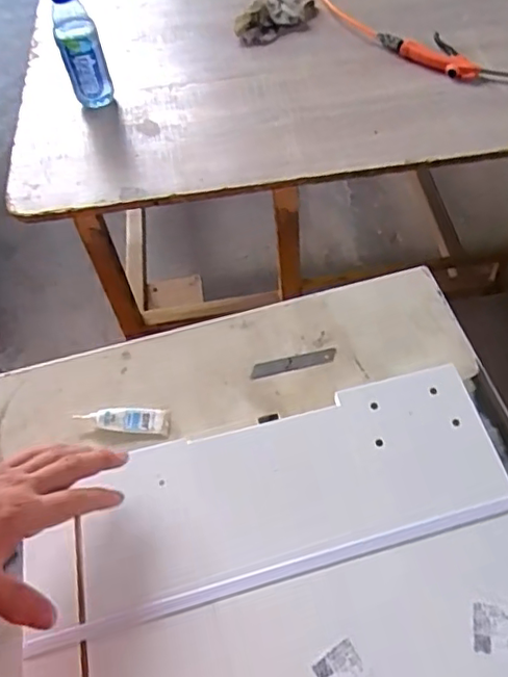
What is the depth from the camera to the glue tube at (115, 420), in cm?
70.0
